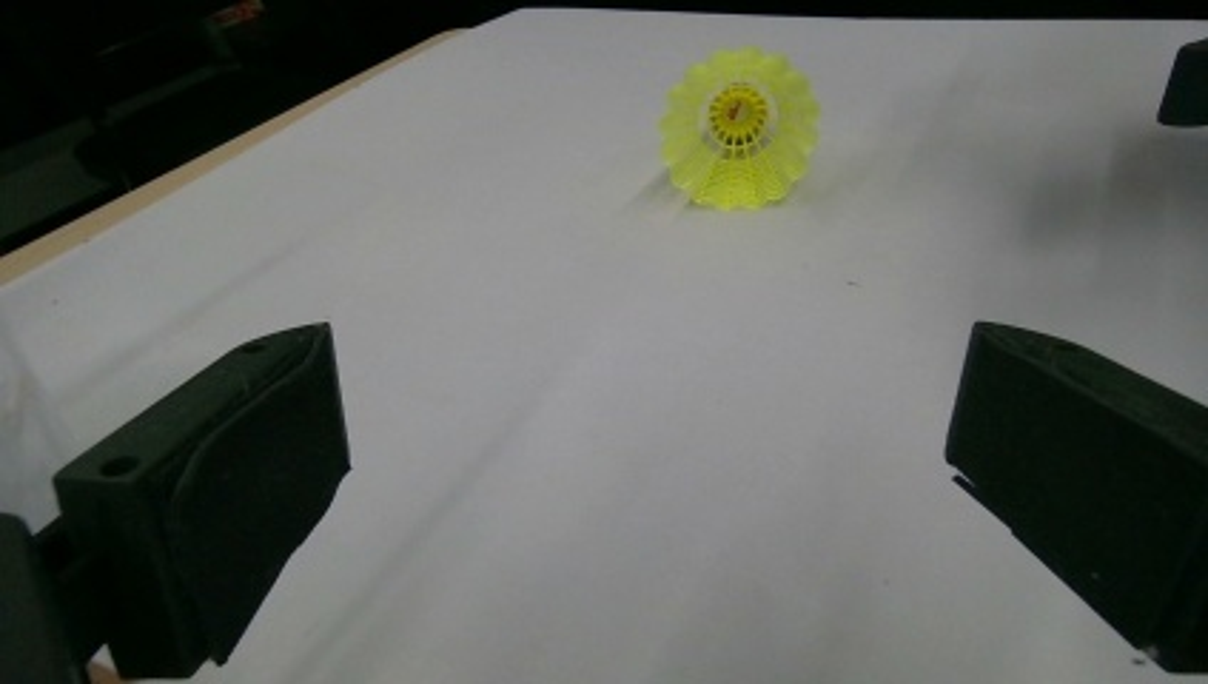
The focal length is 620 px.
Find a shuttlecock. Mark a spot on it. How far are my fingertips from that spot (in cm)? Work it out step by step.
Where the fingertips would meet: at (659, 353), depth ≈ 11.2 cm
Shuttlecock: at (739, 121), depth ≈ 26.1 cm
Forward = object depth - fingertip depth = 26.1 - 11.2 = 14.9 cm
Right of the fingertips ≈ 4.7 cm
Down from the fingertips ≈ -9.6 cm
Total distance = √(forward² + right² + down²) = √(14.9² + 4.7² + (-9.6)²) = 18.3 cm
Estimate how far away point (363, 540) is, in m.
0.175
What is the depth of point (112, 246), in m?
0.325
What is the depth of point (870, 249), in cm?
24.0
